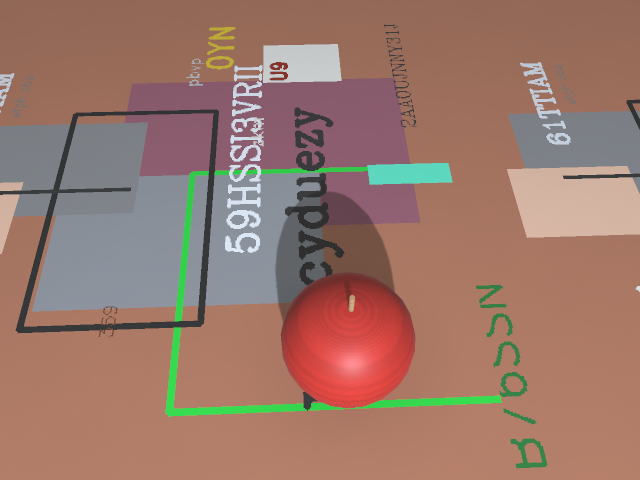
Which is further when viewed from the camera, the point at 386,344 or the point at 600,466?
the point at 600,466

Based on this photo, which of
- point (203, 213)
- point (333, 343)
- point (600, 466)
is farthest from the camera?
point (203, 213)

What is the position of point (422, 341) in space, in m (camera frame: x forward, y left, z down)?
(0.322, -0.054, 0.054)

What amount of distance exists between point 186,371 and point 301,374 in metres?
0.072

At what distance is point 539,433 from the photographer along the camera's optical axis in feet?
0.967

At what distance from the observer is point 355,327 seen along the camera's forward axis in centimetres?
26.2

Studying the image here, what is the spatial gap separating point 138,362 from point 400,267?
15.1 cm

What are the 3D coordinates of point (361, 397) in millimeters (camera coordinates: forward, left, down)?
(268, -18, 69)

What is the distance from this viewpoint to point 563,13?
48.9cm

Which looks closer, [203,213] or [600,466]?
[600,466]

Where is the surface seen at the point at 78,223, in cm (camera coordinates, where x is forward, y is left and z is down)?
(36.4, 14.4, -1.0)

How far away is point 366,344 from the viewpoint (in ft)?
0.855

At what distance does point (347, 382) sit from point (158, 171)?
0.655 ft

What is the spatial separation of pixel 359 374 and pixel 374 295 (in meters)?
0.036

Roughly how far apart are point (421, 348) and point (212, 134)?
198mm

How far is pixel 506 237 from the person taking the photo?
0.361 meters

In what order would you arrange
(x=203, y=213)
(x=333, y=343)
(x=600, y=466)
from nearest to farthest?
(x=333, y=343) → (x=600, y=466) → (x=203, y=213)

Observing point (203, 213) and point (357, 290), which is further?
point (203, 213)

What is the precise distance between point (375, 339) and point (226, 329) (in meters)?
0.097

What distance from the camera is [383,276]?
34.5 centimetres

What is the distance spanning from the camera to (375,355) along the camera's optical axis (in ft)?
0.856

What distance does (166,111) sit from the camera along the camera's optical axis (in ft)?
1.376

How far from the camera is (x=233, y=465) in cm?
28.4
